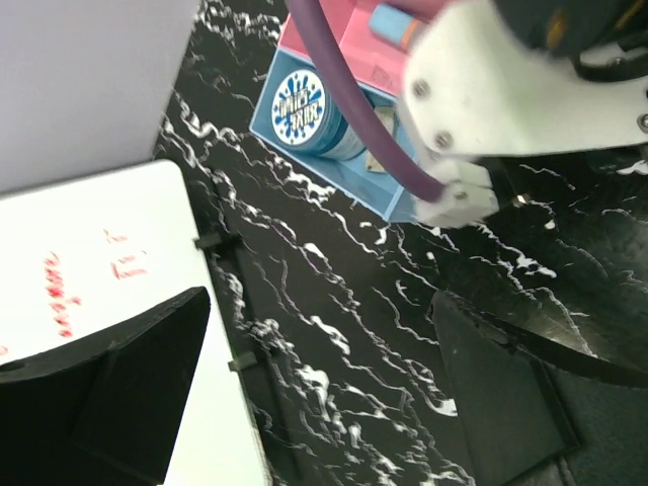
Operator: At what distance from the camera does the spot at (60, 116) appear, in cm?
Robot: About 48.1 cm
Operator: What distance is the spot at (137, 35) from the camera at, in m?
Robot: About 0.490 m
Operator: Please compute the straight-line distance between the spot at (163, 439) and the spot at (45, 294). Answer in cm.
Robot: About 41.5 cm
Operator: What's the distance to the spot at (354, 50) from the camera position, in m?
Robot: About 0.366 m
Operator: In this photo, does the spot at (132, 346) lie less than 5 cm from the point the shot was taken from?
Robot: No
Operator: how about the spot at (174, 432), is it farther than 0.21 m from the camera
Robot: No
